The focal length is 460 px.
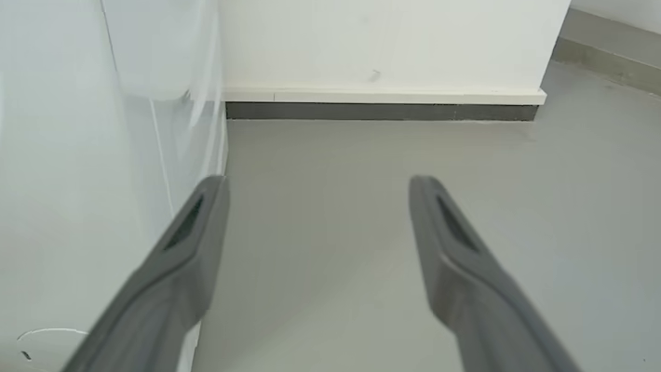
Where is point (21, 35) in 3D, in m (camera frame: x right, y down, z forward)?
(-0.179, -0.087, 0.254)

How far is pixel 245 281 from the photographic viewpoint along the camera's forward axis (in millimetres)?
680

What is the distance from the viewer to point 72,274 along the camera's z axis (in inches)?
15.54

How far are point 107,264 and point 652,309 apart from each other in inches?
28.67

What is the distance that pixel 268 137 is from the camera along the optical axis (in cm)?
96.9

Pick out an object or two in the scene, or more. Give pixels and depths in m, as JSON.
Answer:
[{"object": "dark baseboard", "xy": [379, 110], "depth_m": 1.013}]

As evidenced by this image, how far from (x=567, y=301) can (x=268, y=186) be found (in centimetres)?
51.2

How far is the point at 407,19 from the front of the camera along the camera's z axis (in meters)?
0.89

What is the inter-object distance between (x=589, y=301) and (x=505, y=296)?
71.7cm

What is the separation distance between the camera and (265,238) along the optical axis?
747 millimetres

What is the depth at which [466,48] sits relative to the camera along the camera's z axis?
93.9 cm

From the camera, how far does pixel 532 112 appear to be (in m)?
1.05

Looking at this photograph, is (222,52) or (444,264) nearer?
(444,264)

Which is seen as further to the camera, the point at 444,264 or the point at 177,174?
the point at 177,174

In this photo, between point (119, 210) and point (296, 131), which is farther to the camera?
point (296, 131)

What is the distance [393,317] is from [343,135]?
1.480 feet

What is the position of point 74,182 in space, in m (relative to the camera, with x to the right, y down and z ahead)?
(-0.187, -0.003, 0.328)

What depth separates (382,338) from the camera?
62.1 cm
